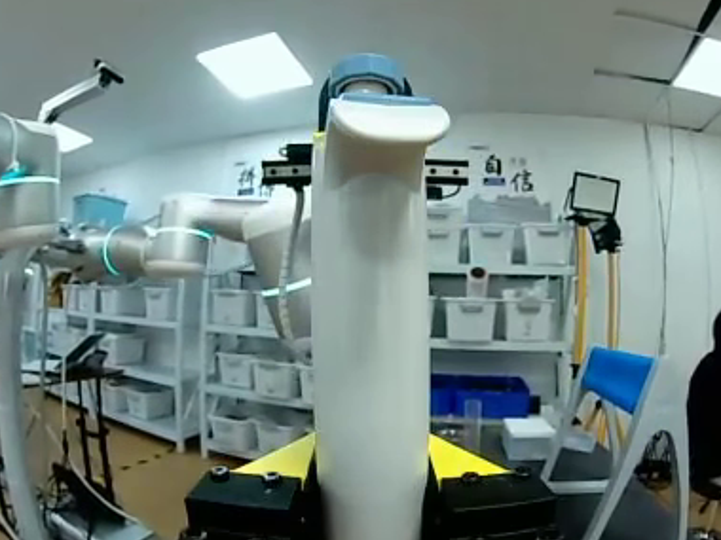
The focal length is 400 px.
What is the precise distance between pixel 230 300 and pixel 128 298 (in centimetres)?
118.8

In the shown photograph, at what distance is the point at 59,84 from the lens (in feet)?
7.198

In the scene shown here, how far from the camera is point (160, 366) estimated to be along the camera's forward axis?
3126 millimetres

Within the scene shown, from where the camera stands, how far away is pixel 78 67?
2051 mm

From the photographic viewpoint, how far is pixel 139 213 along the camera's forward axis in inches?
142.09

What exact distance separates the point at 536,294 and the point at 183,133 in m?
3.237

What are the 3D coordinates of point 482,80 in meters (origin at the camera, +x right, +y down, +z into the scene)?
(0.802, -1.280, 2.380)

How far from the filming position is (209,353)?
292.1cm

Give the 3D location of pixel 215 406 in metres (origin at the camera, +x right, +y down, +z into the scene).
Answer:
(-1.094, 1.005, 2.734)

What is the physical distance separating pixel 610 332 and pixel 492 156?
1485mm

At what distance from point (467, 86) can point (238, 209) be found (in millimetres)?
2246

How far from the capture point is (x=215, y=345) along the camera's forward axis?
118.92 inches

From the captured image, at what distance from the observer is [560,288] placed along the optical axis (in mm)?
2367

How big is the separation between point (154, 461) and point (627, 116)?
13.954ft

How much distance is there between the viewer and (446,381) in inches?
98.34

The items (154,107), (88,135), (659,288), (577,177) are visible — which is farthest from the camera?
(88,135)

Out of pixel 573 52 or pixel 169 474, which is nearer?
pixel 573 52

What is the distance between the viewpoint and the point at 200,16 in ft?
5.902

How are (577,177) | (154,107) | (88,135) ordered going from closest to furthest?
(577,177) < (154,107) < (88,135)

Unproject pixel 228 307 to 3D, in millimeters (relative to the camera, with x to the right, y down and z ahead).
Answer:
(-879, 244, 2562)

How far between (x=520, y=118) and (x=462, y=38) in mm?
970

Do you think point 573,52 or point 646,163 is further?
point 646,163

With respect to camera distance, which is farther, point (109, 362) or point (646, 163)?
point (109, 362)
